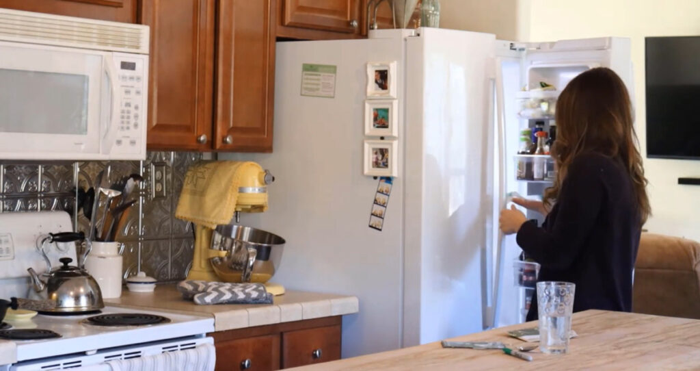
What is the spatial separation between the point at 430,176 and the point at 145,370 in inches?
48.8

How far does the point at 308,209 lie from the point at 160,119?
2.25ft

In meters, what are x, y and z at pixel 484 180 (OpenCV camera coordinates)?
(0.51, -0.02, 3.54)

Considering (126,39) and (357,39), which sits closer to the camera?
(126,39)

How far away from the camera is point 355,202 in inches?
136

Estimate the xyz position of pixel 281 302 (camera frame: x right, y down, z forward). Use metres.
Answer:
(-0.24, 0.41, 3.25)

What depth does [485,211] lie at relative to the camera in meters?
3.55

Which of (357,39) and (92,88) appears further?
(357,39)

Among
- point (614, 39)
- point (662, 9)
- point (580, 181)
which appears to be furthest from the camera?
point (662, 9)

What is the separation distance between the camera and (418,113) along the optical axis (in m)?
3.32

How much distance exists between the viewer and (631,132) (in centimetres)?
283

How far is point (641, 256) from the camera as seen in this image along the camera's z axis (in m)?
4.65

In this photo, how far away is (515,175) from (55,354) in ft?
6.20

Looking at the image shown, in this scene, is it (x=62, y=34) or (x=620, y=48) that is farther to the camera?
(x=620, y=48)

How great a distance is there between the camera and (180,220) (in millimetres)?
3727

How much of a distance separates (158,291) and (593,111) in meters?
1.70

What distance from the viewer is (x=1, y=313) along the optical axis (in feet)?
8.36

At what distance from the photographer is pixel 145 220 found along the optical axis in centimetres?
359

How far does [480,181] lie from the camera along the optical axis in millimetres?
3533

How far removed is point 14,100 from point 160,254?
1085 mm

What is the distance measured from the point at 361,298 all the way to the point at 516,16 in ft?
4.51

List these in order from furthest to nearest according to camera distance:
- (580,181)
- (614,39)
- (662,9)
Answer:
(662,9) > (614,39) > (580,181)

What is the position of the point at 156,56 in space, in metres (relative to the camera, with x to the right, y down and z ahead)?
(-0.66, -0.44, 3.18)
